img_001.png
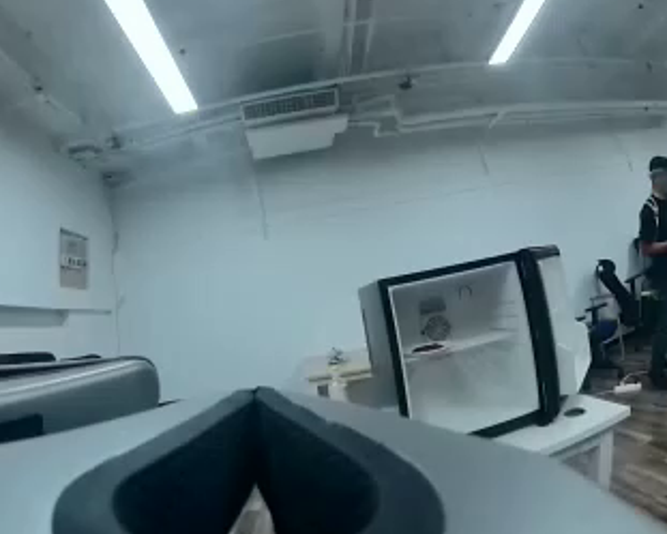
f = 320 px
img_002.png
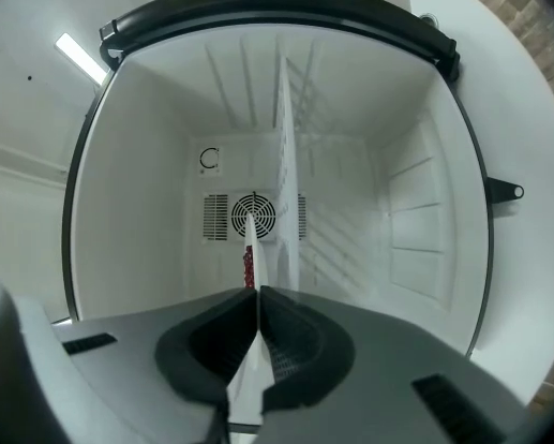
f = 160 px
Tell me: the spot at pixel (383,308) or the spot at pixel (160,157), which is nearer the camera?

The spot at pixel (160,157).

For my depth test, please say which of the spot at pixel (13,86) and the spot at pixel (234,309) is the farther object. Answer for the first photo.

The spot at pixel (234,309).

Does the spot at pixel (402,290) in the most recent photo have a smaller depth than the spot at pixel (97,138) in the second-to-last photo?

Yes.

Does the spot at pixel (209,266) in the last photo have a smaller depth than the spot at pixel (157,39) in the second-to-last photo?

Yes.

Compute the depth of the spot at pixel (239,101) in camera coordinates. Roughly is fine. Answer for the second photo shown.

Around 0.2 meters.

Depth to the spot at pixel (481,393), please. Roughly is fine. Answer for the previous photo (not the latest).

Around 1.0 meters.

